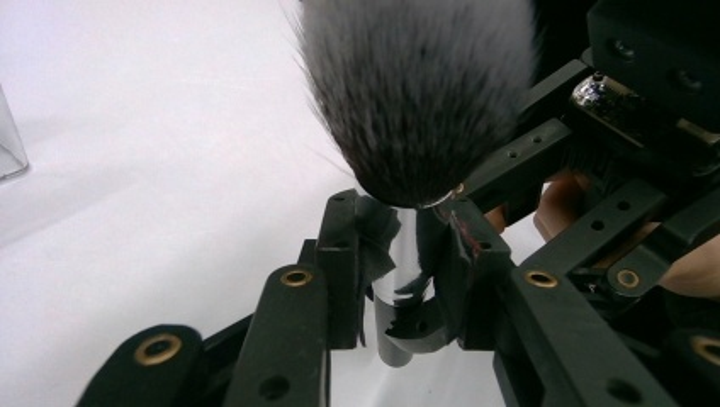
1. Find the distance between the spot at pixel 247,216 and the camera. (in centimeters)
Depth: 22.9 cm.
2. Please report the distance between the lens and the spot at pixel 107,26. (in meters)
0.312 m.
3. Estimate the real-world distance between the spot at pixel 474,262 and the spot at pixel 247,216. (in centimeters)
Estimated: 18.0 cm.
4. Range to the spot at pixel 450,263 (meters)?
It's 0.084 m away.
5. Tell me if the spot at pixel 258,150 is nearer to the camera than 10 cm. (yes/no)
No
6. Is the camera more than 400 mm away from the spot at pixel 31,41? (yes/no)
No
